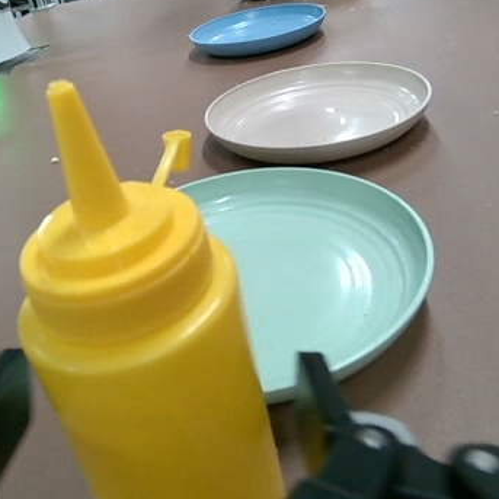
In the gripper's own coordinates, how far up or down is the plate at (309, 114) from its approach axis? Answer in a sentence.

For the arm to point straight at the plate at (309, 114), its up/down shift in the gripper frame is 0.067 m up.

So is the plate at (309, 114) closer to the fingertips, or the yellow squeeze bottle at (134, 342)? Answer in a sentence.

The hand is nearer to either the plate at (309, 114) or the yellow squeeze bottle, and that one is the yellow squeeze bottle.

